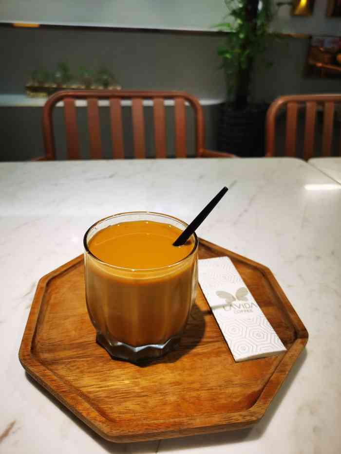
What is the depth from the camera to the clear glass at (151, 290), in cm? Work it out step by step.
Edge pixels: (137, 211), (137, 359)
Actual size parallel to the image plane ≈ 11.4 cm
Apparent size = 359 - 211 = 148 px
Focal length ≈ 350 px
Depth = focal length * actual size / apparent size = 350 * 11.4 / 148 = 27.0 cm
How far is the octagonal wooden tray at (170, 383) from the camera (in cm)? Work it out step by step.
Edge pixels: (19, 361), (303, 323)
Actual size parallel to the image plane ≈ 25.4 cm
Apparent size = sqrt((303 - 19)^2 + (361 - 323)^2) = 287 px
Depth = focal length * actual size / apparent size = 350 * 25.4 / 287 = 31.0 cm
